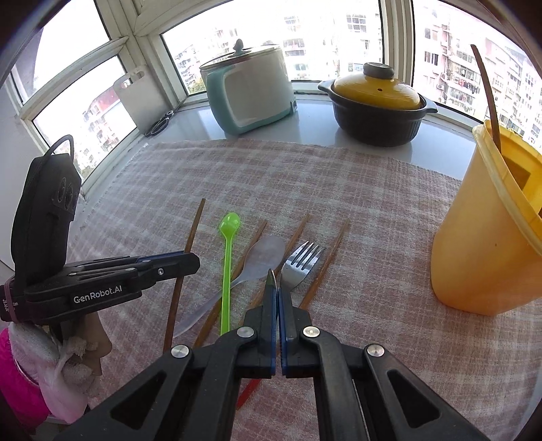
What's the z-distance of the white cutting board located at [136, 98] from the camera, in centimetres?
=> Approximately 45.1 cm.
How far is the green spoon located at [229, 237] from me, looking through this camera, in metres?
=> Approximately 0.233 m.
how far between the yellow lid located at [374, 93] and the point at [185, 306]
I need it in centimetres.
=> Approximately 35.7 cm.
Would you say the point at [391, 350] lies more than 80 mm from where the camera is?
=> Yep.
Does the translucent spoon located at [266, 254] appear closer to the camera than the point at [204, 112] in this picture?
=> Yep.
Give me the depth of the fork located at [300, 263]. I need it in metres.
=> Approximately 0.194 m.
